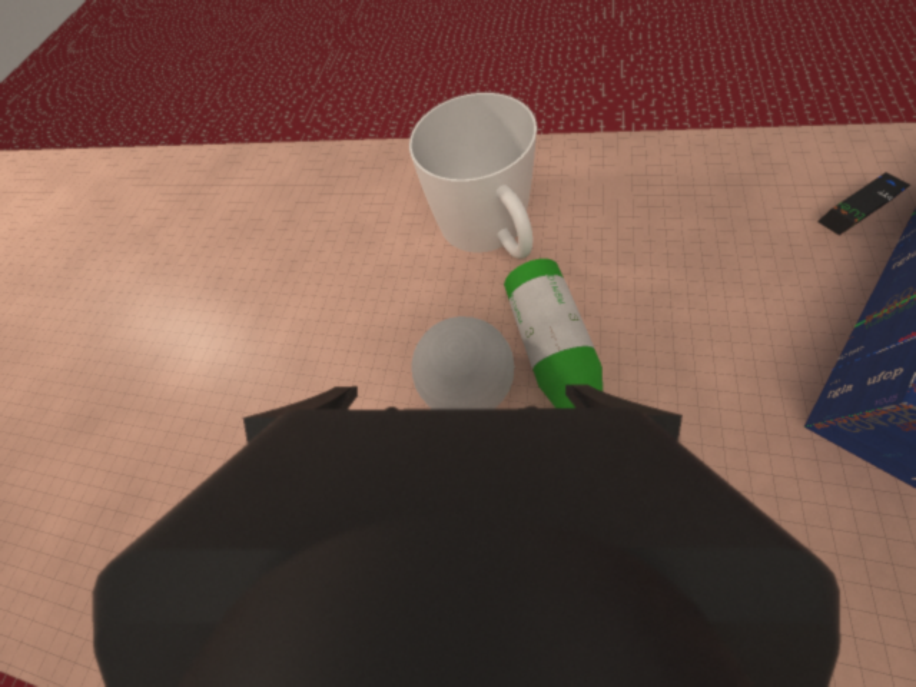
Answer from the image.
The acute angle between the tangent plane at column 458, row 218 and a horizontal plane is 86 deg.
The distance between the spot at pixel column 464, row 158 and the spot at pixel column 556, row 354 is 0.202m.
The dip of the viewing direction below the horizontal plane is 65 deg.
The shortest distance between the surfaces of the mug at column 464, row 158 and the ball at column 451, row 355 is 0.060m.
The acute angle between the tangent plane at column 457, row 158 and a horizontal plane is 85 deg.
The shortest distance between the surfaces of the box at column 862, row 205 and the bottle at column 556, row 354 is 0.201m.
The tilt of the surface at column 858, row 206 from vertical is 90 deg.
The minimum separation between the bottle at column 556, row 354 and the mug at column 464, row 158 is 0.008m.
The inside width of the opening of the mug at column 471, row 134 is 0.087m.
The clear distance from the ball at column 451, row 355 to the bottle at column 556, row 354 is 0.012m.
